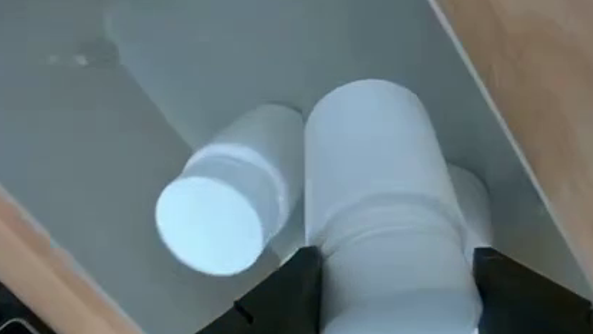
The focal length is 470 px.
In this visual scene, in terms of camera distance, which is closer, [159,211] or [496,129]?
[159,211]

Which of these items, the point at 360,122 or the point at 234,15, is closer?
the point at 360,122

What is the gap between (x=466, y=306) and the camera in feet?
0.273

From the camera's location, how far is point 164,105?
0.737 ft

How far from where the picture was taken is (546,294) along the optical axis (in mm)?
72

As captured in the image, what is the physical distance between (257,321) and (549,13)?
0.531 feet

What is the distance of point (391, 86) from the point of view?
0.130m

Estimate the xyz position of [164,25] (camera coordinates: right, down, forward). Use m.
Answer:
(-0.056, -0.060, 0.208)

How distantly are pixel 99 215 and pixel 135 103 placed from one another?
0.203ft

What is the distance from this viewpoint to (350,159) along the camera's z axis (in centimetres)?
10.8

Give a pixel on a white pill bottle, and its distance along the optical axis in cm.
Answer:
(374, 172), 10.2 cm

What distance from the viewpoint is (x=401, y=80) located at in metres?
0.189

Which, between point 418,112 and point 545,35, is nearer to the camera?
point 418,112

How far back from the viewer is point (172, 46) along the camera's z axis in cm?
21.1

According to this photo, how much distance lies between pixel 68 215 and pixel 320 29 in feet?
0.378

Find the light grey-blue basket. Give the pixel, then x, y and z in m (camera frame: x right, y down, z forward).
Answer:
(105,98), at (-0.077, -0.028, 0.201)

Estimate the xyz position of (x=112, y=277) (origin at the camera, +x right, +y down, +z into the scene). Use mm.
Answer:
(-63, 38, 166)

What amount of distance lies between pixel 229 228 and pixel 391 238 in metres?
0.079

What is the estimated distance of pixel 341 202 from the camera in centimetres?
10.1
